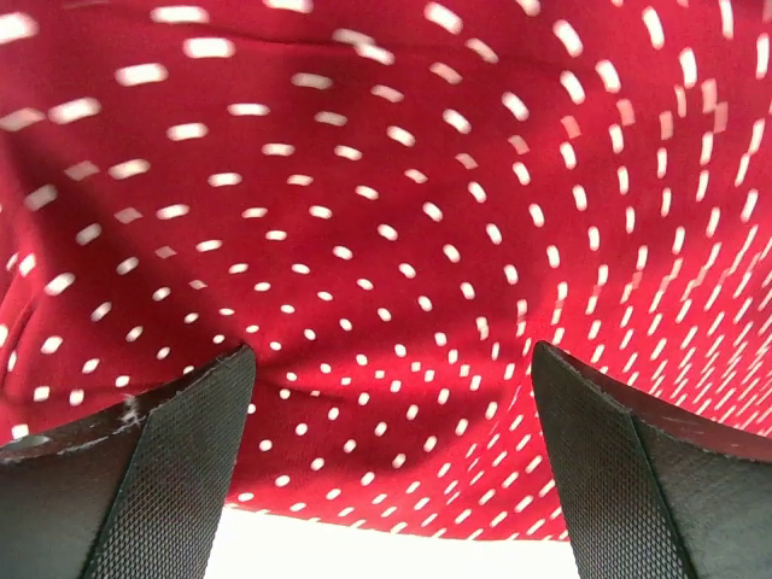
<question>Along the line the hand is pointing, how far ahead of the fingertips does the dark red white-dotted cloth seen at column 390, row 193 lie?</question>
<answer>Roughly 2.3cm.</answer>
